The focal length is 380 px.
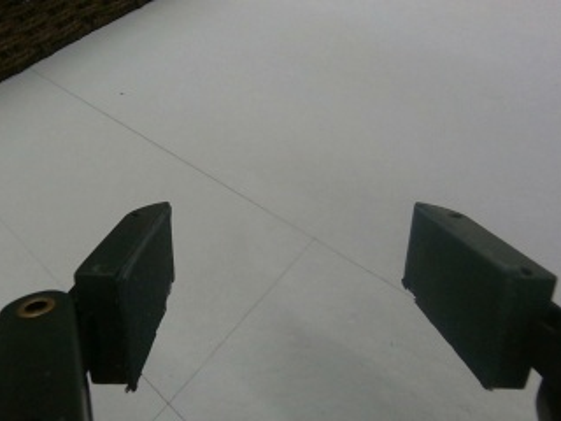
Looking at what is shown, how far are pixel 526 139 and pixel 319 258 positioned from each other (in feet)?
0.438

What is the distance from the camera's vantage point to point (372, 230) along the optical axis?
18.2cm

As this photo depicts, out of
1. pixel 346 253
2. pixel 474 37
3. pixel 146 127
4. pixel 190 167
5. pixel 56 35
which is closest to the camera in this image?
pixel 346 253

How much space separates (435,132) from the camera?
0.721 feet

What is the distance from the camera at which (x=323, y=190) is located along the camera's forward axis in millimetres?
199

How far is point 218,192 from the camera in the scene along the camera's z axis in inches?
8.02

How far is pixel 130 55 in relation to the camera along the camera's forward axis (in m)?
0.299

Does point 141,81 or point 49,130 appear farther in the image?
point 141,81

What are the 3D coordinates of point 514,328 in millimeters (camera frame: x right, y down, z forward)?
(42, 21, 71)

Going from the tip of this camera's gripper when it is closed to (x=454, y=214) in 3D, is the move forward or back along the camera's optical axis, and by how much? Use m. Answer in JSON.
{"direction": "back", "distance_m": 0.017}

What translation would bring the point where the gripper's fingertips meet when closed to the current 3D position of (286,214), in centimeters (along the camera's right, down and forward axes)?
(0.2, -0.4, 7.8)

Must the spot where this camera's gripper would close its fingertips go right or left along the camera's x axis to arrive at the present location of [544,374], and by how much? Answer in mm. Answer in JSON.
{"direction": "right", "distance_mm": 44}

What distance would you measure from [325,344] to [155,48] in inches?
10.50

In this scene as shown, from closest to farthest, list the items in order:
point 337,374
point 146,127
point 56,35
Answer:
1. point 337,374
2. point 146,127
3. point 56,35

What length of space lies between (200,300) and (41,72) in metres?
0.254

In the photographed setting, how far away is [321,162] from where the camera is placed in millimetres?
212

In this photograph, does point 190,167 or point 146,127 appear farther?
point 146,127

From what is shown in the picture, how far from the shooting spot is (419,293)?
99 millimetres

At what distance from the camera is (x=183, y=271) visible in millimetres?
175

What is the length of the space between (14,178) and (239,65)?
16.7cm

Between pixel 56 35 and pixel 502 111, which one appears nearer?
pixel 502 111

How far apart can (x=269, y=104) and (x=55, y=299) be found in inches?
7.96

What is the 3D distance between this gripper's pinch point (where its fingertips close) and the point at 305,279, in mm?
62

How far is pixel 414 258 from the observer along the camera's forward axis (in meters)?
0.101

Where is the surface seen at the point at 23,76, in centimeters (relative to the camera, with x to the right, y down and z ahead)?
(-20.7, -10.8, 29.2)

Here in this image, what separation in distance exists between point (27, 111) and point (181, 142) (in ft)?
0.430

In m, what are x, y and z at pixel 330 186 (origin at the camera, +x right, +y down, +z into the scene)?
(0.026, -0.012, 0.201)
